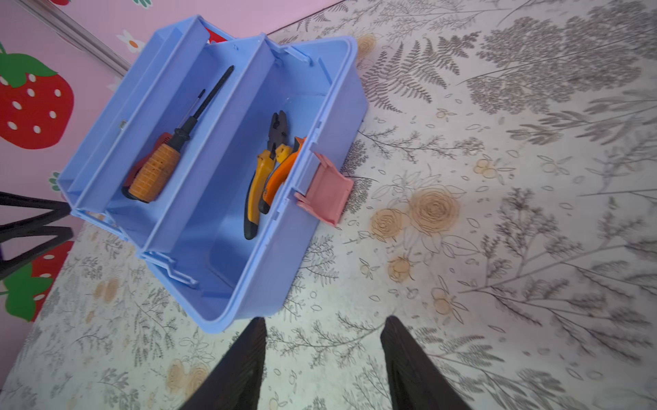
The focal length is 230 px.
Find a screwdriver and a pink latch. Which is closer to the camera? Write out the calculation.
Screwdriver: pixel (154, 175), depth ≈ 25.3 cm
Pink latch: pixel (325, 200), depth ≈ 22.0 cm
Compare the depths: 22.0 < 25.3
Closer: pink latch
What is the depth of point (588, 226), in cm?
15.1
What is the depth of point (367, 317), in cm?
19.1
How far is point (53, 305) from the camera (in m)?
0.451
